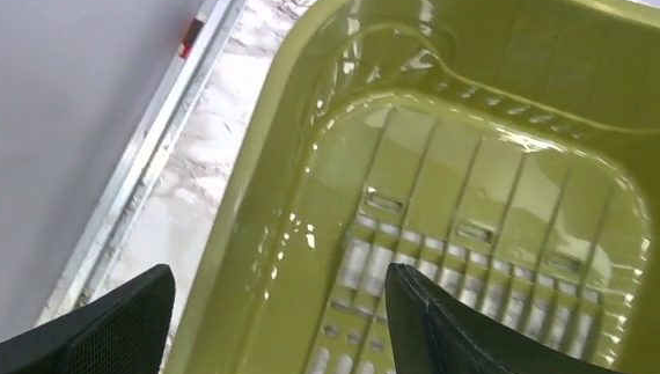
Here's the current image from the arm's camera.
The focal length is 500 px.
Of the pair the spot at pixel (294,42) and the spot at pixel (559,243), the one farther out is the spot at pixel (559,243).
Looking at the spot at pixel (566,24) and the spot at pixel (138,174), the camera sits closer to the spot at pixel (566,24).
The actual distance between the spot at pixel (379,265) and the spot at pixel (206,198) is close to 13.0 centimeters.
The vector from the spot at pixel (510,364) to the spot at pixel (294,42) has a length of 14.9 centimeters.
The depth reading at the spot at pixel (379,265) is 33.6 centimeters.
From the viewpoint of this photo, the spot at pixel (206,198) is 35.5 centimeters away.
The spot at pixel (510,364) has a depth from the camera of 7.5 centimeters.
